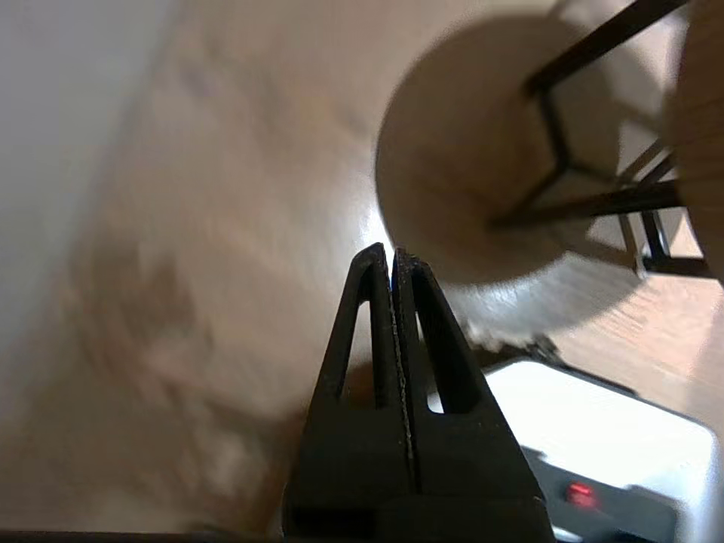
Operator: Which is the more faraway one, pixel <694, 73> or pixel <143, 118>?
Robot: pixel <143, 118>
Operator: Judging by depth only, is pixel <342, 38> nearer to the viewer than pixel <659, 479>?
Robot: no
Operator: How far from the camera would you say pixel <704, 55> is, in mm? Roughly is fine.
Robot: 311mm
